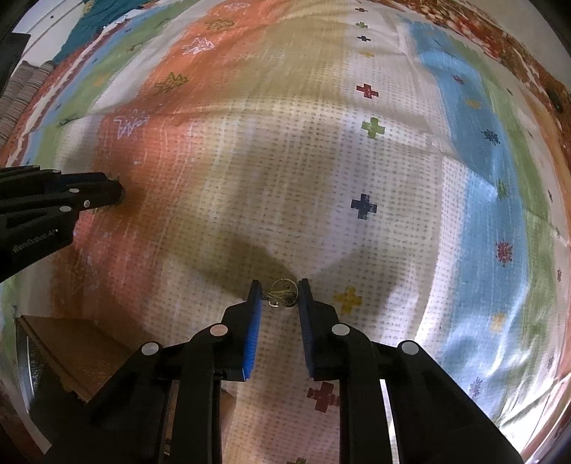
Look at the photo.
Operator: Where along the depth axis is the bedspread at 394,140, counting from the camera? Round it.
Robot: about 13 centimeters
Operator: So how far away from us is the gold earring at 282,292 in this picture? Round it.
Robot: about 12 centimeters
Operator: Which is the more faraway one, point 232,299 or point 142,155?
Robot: point 142,155
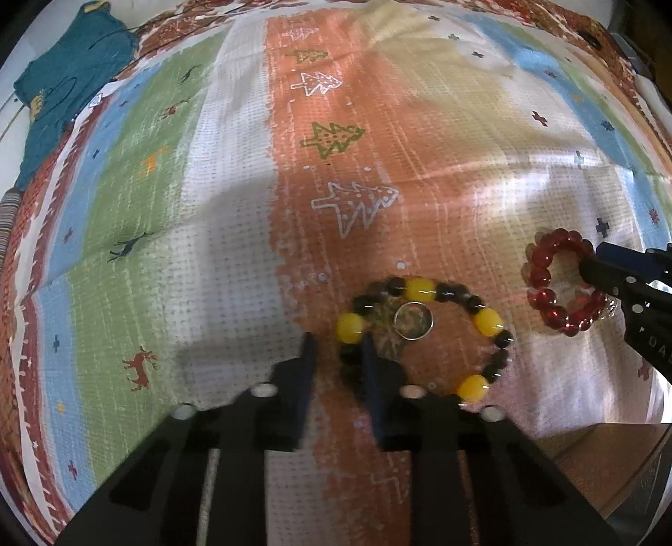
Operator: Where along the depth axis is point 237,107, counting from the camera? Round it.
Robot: about 18 centimeters
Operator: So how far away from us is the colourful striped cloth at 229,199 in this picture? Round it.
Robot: about 14 centimeters
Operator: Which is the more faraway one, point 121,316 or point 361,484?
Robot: point 121,316
